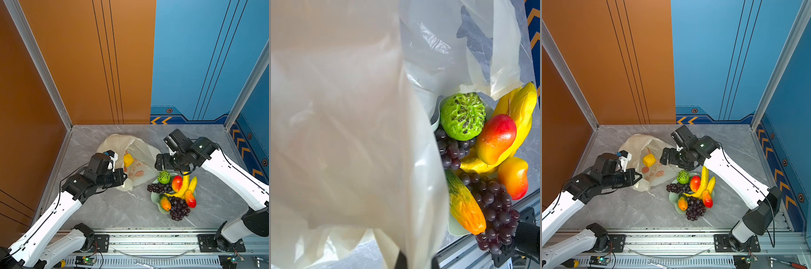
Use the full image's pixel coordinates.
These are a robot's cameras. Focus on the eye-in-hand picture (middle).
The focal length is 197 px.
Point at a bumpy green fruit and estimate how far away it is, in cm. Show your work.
Location: (462, 116)
Edge pixels: (440, 116), (485, 116)
Size in pixels = 485 - 440 = 45 px
True size ~ 6.6 cm
Depth = focal length * true size / size in pixels = 197 * 6.6 / 45 = 28.9 cm
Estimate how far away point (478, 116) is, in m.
0.29
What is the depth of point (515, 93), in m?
0.34
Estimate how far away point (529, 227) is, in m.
0.46
